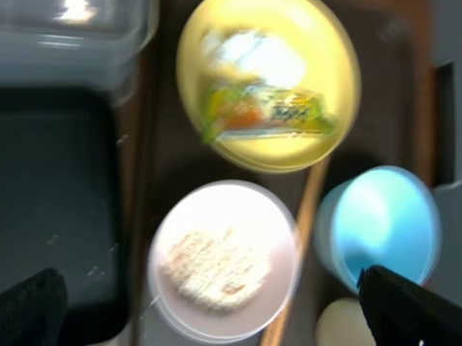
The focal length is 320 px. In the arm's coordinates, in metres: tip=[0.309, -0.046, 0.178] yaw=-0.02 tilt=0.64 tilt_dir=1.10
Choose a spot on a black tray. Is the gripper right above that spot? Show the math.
Black tray: pixel (8, 194)
Where the gripper would land: (142, 233)
Offset right in the image ≈ -0.104 m
Offset up in the image ≈ 0.031 m
Image right, in the arm's axes = (cos(yaw), sin(yaw)) = (cos(-0.02), sin(-0.02)) = (1.000, -0.020)
Image up, in the arm's axes = (-sin(yaw), cos(yaw)) = (0.020, 1.000)
Move = offset right × image right + offset up × image up = -0.104 × (1.000, -0.020) + 0.031 × (0.020, 1.000) = (-0.103, 0.033) m
New position = tip + move = (0.309, -0.046) + (-0.103, 0.033) = (0.206, -0.013) m
Length of the move = √((-0.103)² + 0.033²) = 0.108 m
Lined up (within 0.02 m)? 0.108 ≥ 0.02, so no
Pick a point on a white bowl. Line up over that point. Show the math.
White bowl: pixel (232, 204)
Where the gripper would land: (142, 233)
Offset right in the image ≈ 0.075 m
Offset up in the image ≈ 0.025 m
Image right, in the arm's axes = (cos(yaw), sin(yaw)) = (cos(-0.02), sin(-0.02)) = (1.000, -0.020)
Image up, in the arm's axes = (-sin(yaw), cos(yaw)) = (0.020, 1.000)
Move = offset right × image right + offset up × image up = 0.075 × (1.000, -0.020) + 0.025 × (0.020, 1.000) = (0.075, 0.024) m
New position = tip + move = (0.309, -0.046) + (0.075, 0.024) = (0.384, -0.022) m
Length of the move = √(0.075² + 0.024²) = 0.079 m
Lined up before the move (within 0.02 m)? 0.079 ≥ 0.02, so no
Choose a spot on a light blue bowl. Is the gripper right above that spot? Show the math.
Light blue bowl: pixel (377, 220)
Where the gripper would land: (142, 233)
Offset right in the image ≈ 0.246 m
Offset up in the image ≈ 0.011 m
Image right, in the arm's axes = (cos(yaw), sin(yaw)) = (cos(-0.02), sin(-0.02)) = (1.000, -0.020)
Image up, in the arm's axes = (-sin(yaw), cos(yaw)) = (0.020, 1.000)
Move = offset right × image right + offset up × image up = 0.246 × (1.000, -0.020) + 0.011 × (0.020, 1.000) = (0.246, 0.006) m
New position = tip + move = (0.309, -0.046) + (0.246, 0.006) = (0.555, -0.040) m
Length of the move = √(0.246² + 0.006²) = 0.246 m
Lined up (within 0.02 m)? 0.246 ≥ 0.02, so no
